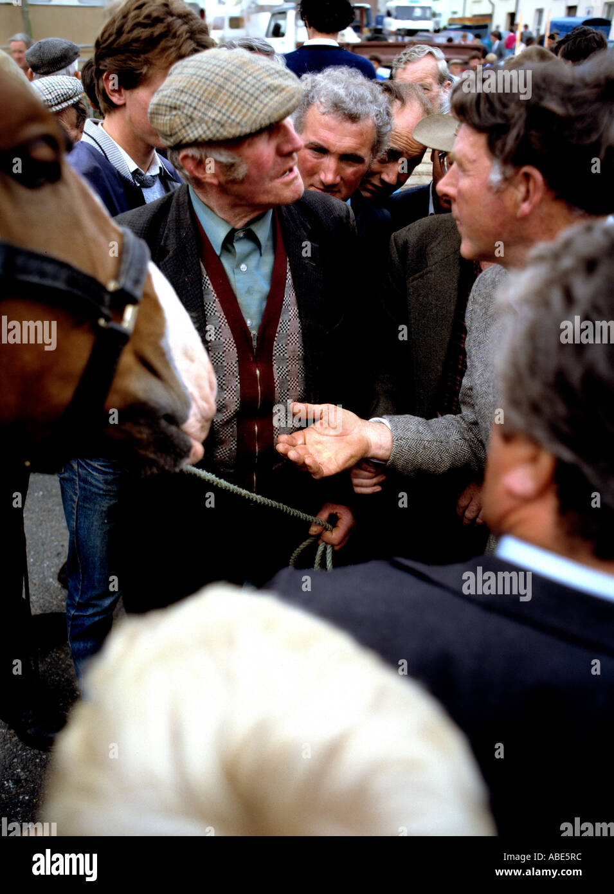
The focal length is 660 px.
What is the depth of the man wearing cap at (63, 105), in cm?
358.2
